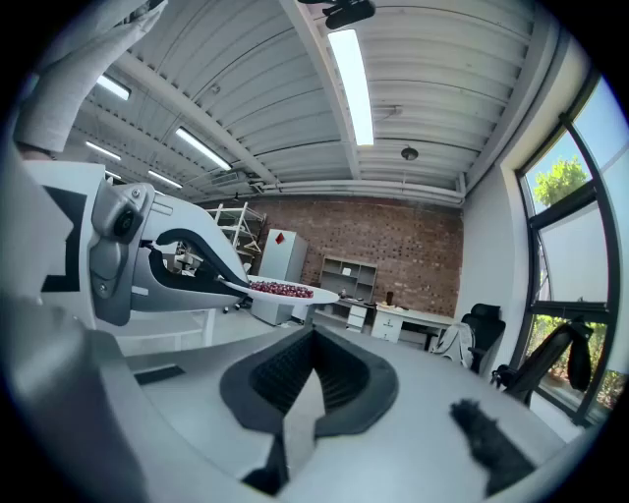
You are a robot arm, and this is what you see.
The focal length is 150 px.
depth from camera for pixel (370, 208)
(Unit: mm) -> 2466 millimetres.
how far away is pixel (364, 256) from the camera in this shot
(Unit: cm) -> 234.8 centimetres.
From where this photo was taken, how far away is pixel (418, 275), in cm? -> 200.4 centimetres.
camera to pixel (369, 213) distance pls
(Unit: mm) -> 2456 millimetres.
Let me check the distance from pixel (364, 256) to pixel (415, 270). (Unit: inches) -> 32.5 inches.
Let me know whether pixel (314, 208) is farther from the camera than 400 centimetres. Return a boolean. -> False
